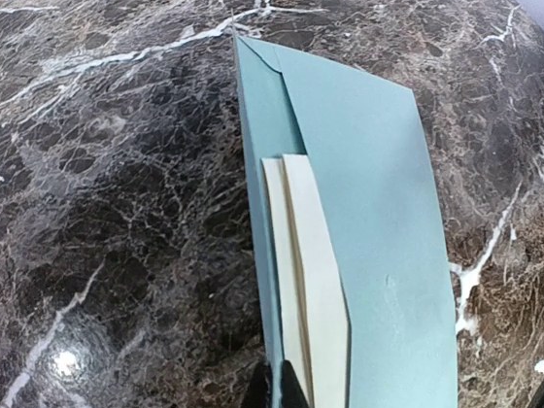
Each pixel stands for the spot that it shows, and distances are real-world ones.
Prompt: Please estimate how far point (176,84) lies from point (6,89).
Response: Around 11.2cm.

Prompt: Please report the distance between the lens and point (451,313).
Response: Around 16.0cm.

Prompt: Judge whether point (6,89) lies more than 30cm away from the camera. Answer yes or no.
Response: No.

Prompt: Let me check the distance from point (531,282) to point (451,313).
Response: Around 8.5cm.

Prompt: What's the camera's distance to point (176,84)?
Response: Around 17.2cm.

Prompt: Given 6.6cm, is point (39,104) nearer the camera than that? Answer yes or no.
Response: No.

Prompt: What is the distance between the camera and point (531,282)?
Response: Around 18.0cm.

